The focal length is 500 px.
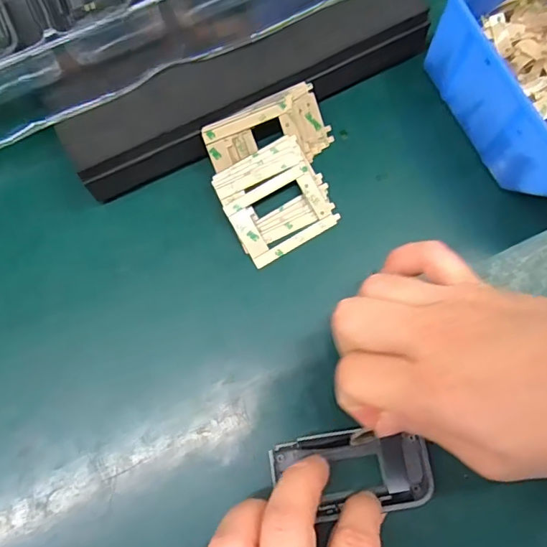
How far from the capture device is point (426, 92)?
30.5cm

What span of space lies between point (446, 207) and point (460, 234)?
18mm

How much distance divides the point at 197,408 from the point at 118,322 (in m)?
0.064

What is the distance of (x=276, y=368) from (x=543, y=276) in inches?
6.22

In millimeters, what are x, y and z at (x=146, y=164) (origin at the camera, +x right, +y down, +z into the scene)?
(-69, -59, 270)

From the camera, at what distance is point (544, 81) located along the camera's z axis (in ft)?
0.886

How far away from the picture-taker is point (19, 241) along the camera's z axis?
11.17 inches

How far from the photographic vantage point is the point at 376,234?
28.3cm

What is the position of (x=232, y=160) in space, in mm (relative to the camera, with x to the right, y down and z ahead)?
(-23, -63, 278)

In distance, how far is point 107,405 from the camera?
10.19 inches

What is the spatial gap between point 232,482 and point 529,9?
297mm

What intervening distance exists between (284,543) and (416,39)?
0.279 meters

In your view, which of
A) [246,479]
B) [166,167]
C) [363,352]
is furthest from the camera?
[166,167]

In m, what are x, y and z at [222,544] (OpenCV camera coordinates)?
(-0.019, 0.102, 0.187)

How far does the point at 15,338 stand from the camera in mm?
267

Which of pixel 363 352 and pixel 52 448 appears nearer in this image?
pixel 363 352

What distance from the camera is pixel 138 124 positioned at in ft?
0.871

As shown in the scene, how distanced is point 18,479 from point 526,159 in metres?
0.303

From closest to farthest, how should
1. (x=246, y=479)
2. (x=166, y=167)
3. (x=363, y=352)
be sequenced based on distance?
(x=363, y=352) < (x=246, y=479) < (x=166, y=167)

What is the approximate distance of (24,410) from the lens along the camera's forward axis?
26.0 centimetres

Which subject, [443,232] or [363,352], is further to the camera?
[443,232]

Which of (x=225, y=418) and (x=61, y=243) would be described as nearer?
(x=225, y=418)

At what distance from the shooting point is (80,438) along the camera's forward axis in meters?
0.255
